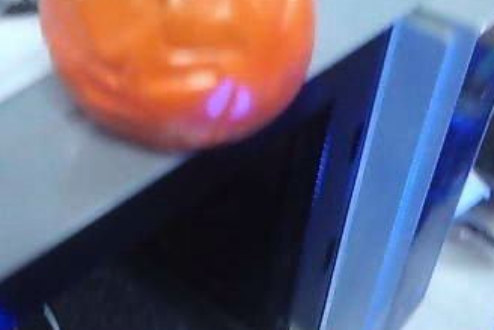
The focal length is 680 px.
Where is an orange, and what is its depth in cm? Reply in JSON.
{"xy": [179, 8], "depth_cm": 16.2}
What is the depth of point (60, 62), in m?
0.18
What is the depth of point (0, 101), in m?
0.22
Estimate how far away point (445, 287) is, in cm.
51.7
